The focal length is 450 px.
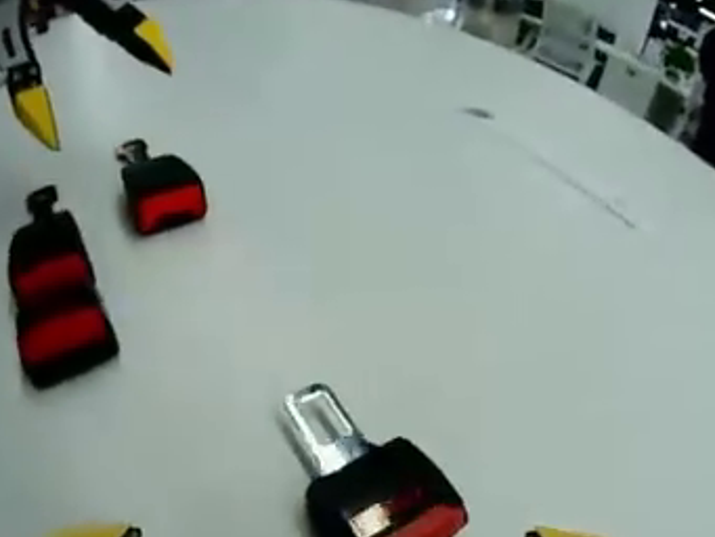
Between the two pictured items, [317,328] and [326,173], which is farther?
[326,173]

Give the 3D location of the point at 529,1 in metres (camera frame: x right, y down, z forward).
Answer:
(1.692, -2.603, 3.500)

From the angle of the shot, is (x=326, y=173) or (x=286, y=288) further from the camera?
(x=326, y=173)

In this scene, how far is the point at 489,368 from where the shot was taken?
23.4 centimetres

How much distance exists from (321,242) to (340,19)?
93.7 centimetres

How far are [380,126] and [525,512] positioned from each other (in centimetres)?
39.3

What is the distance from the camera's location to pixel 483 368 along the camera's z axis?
234 mm

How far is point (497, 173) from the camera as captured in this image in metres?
0.42

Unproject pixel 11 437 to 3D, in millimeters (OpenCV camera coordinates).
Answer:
(-166, 77, 154)

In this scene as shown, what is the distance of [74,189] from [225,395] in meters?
0.24

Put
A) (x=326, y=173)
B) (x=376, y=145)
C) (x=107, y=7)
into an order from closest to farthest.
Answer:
(x=107, y=7) → (x=326, y=173) → (x=376, y=145)

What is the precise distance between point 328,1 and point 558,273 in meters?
1.36

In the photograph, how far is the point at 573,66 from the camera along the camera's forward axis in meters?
2.85

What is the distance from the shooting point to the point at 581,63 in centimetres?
279.3

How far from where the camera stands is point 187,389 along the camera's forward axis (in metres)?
0.20

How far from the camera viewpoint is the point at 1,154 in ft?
1.18

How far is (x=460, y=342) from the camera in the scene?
9.64 inches

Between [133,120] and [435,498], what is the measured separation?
46.1cm

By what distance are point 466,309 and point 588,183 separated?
0.30 m

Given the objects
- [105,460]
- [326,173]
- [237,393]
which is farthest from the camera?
[326,173]

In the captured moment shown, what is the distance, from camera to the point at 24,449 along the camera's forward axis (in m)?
0.15

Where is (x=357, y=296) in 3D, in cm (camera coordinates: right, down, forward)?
(0.0, 1.7, 26.1)

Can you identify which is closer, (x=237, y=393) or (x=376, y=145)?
(x=237, y=393)
